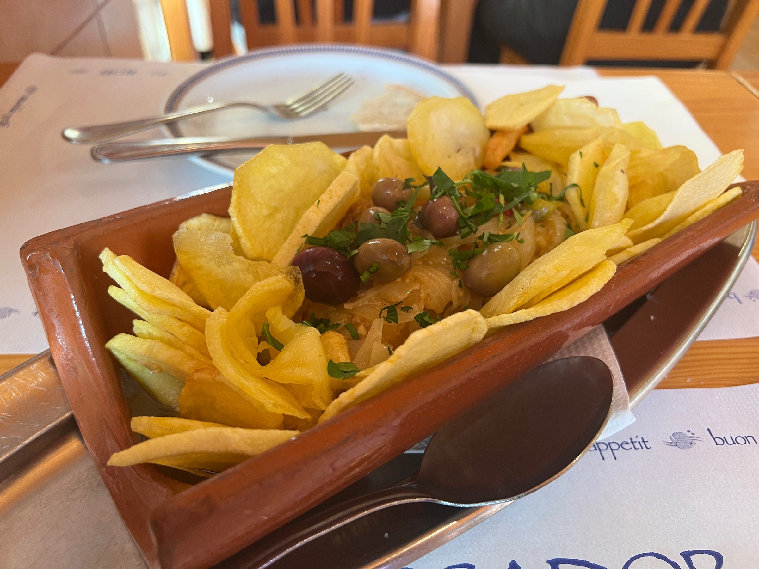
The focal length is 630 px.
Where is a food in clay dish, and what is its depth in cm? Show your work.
Position in the image: (388, 263)
Edge pixels: (128, 372), (738, 154)
Size in the image = sqrt((738 - 128)^2 + (372 - 154)^2) = 648 px
Actual size ≈ 24.2 cm
Distance = focal length * actual size / size in the image = 630 * 24.2 / 648 = 23.5 cm
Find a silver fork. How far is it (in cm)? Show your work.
Position in the image: (278, 109)
Edge pixels: (64, 137), (353, 82)
Size in the image = sqrt((353 - 64)^2 + (137 - 82)^2) = 294 px
Actual size ≈ 19.6 cm
Distance = focal length * actual size / size in the image = 630 * 19.6 / 294 = 42.0 cm
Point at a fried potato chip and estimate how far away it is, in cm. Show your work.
Position in the image: (203, 448)
Edge pixels: (108, 462), (298, 433)
Size in the image = sqrt((298 - 108)^2 + (462 - 433)^2) = 192 px
Actual size ≈ 5.1 cm
Distance = focal length * actual size / size in the image = 630 * 5.1 / 192 = 16.7 cm
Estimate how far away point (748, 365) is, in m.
0.265
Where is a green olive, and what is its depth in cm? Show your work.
Position in the image: (492, 269)
Edge pixels: (469, 289), (516, 249)
Size in the image = sqrt((516 - 469)^2 + (289 - 249)^2) = 62 px
Actual size ≈ 2.2 cm
Distance = focal length * actual size / size in the image = 630 * 2.2 / 62 = 22.4 cm
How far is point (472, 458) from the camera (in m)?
0.210
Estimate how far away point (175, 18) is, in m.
0.566
